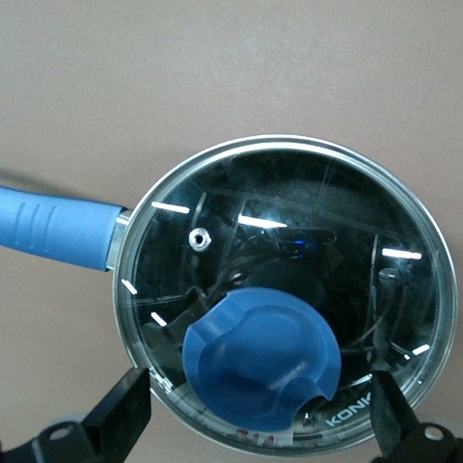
gripper move toward the blue knob at (263, 356): 0.2 centimeters right, 1.7 centimeters up, 1.8 centimeters back
